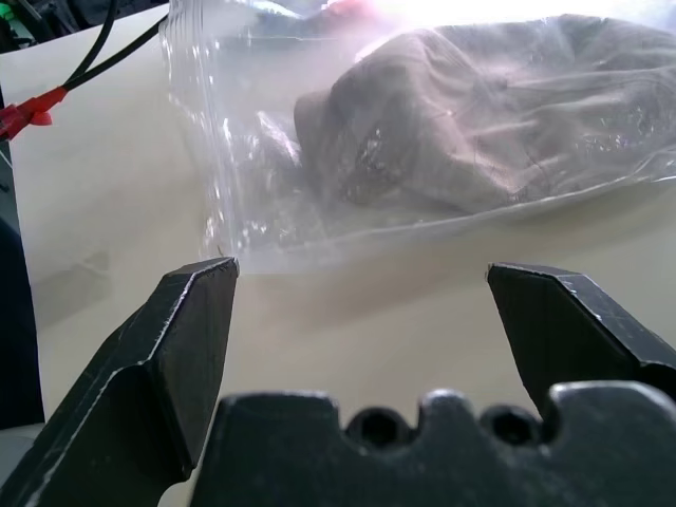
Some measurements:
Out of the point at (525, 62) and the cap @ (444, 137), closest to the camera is the cap @ (444, 137).
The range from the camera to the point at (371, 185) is 22.5 cm.
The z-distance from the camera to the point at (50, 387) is 20.2 cm.
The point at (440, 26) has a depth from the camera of 24.9 cm.
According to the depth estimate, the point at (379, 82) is 22.4 cm from the camera.
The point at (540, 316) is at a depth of 7.7 cm.
